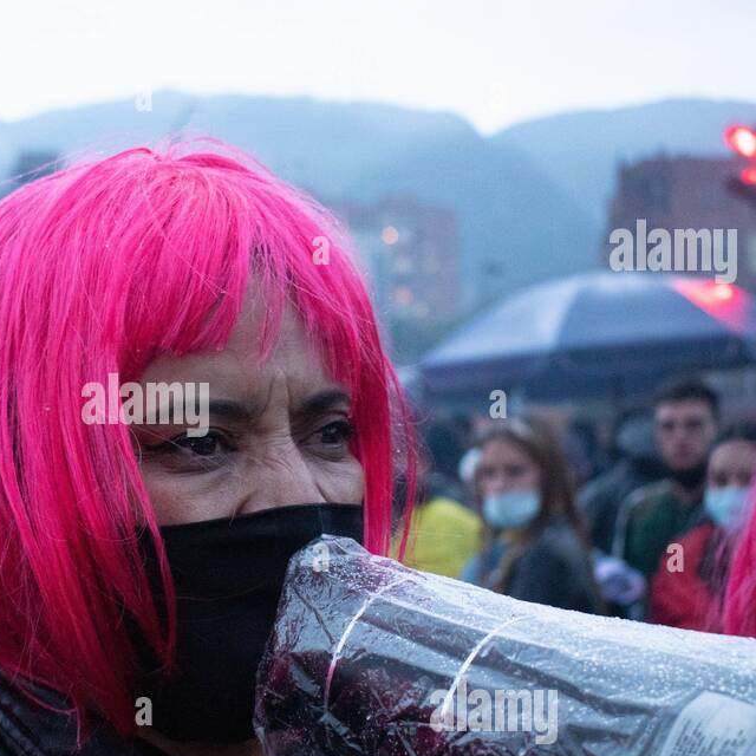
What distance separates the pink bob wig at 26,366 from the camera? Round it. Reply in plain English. Depth: 108 centimetres.
